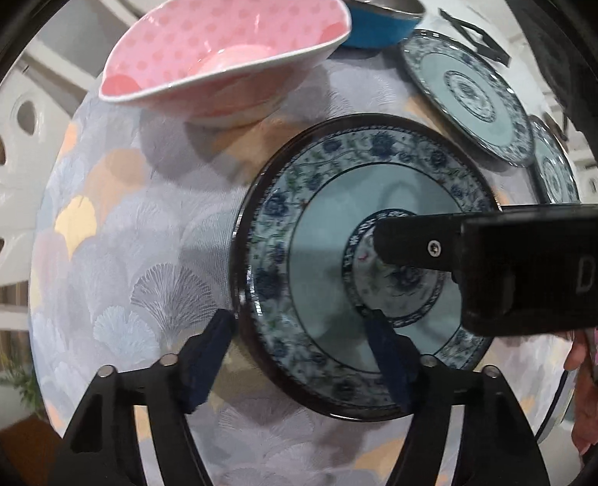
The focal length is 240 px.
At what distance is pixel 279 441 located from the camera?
13.1 centimetres

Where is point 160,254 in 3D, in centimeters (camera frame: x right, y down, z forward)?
(-9.4, 0.7, 14.1)

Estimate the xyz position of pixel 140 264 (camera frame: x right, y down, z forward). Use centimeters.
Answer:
(-11.1, 1.4, 13.9)

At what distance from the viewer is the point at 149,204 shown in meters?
0.14

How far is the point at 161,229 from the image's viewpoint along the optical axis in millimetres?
142

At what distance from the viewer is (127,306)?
13.5 cm

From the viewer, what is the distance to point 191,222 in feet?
0.47

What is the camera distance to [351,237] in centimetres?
13.6

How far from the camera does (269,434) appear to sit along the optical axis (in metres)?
0.13

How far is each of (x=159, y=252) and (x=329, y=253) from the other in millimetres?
112

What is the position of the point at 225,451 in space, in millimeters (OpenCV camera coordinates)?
(-58, 165, 127)

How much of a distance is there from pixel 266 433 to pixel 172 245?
0.15 meters

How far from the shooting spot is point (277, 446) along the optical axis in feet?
0.43

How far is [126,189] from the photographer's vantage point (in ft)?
0.47
